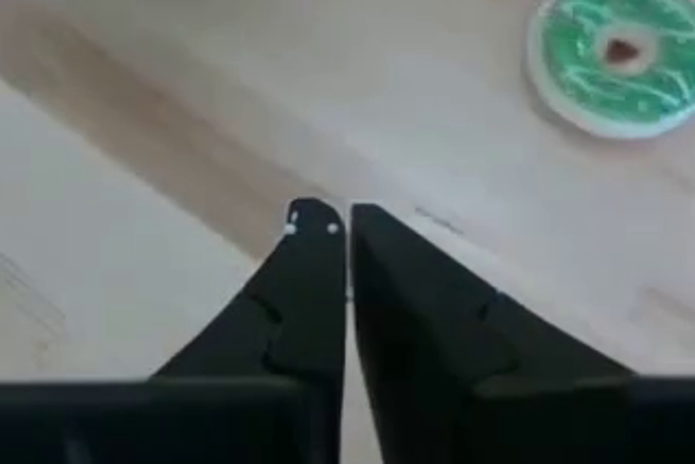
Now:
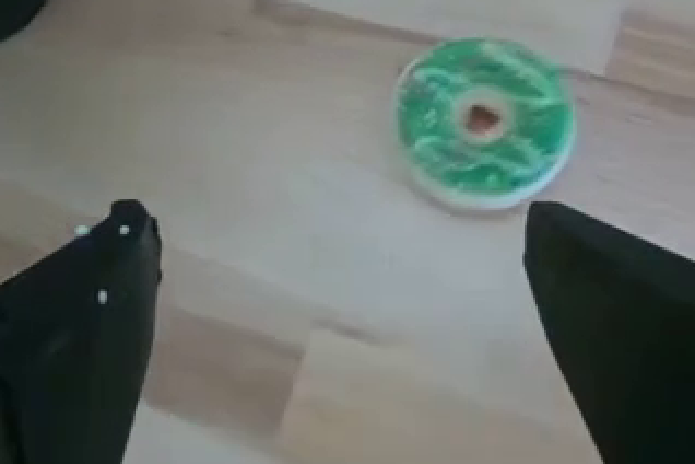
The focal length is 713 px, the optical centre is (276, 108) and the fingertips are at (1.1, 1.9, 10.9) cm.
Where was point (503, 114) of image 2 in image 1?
[645, 49]
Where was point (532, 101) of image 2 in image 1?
[680, 34]
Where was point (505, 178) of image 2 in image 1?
[656, 104]
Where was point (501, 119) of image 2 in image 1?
[642, 53]
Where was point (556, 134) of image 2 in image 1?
out of view
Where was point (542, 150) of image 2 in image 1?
[689, 85]
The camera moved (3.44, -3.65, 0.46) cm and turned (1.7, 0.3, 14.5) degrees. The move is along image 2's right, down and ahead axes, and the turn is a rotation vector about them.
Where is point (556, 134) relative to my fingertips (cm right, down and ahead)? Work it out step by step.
Same point in image 1: out of view, so can't triangulate
Estimated depth ≈ 19.2 cm
Right of the camera = (x - centre x) * depth / focal length = (556 - 276) * 19.2 / 713 = 7.5 cm
Down from the camera = (y - centre y) * depth / focal length = (134 - 108) * 19.2 / 713 = 0.7 cm
Offset = (right, down, depth) - fingertips = (7.5, 0.7, 19.2) - (1.1, 1.9, 10.9) = (6.4, -1.2, 8.3) cm
Would closing now pinch that exact spot? no
